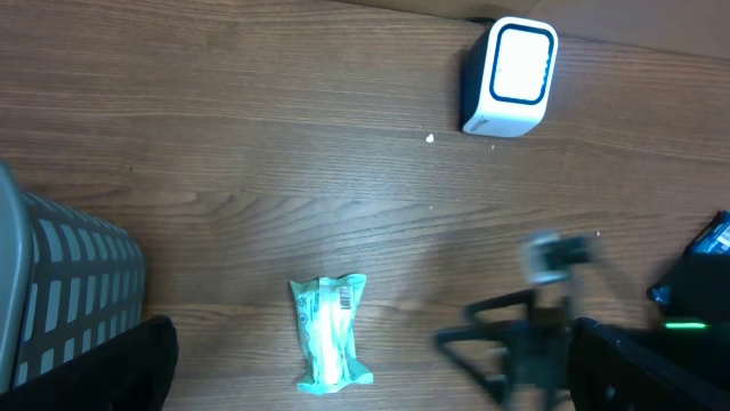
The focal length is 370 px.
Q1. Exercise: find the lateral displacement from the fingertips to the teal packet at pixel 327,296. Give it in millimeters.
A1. left: 43

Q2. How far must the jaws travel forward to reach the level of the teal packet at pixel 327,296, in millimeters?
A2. 248

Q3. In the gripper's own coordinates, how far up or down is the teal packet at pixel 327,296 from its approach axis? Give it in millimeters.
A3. down: 192

